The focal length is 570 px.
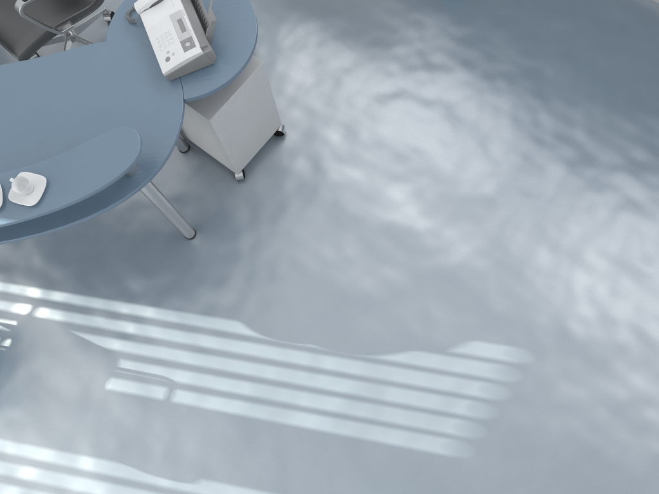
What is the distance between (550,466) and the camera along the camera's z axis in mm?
2439

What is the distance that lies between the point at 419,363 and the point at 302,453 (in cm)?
66

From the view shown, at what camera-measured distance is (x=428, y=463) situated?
2475 mm

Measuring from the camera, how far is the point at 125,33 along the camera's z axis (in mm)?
2334

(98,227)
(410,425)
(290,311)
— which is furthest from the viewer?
(98,227)

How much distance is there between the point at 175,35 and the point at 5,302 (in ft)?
5.26

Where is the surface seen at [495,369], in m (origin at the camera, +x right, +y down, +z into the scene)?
(0.75, 0.55, 2.57)

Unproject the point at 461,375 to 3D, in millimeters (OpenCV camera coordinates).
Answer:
(594, 580, 2577)

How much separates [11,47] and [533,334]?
281 cm

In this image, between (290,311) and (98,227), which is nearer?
(290,311)

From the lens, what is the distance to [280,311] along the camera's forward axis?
2.72m

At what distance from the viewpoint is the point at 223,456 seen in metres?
2.54

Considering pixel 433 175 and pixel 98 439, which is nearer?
pixel 98 439

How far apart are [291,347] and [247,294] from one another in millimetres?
337

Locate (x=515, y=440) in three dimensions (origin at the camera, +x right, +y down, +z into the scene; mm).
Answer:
(807, 840, 2480)

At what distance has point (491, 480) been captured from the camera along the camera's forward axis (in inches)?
95.9

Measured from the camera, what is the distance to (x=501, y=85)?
301 cm

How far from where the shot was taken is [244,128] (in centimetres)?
264

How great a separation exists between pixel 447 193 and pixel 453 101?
0.52 metres

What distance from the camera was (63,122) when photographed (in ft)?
7.30

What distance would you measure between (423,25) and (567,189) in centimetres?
119

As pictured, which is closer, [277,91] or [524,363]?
[524,363]

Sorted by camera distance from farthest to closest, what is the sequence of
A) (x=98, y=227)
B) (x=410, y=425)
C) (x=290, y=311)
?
(x=98, y=227) > (x=290, y=311) > (x=410, y=425)
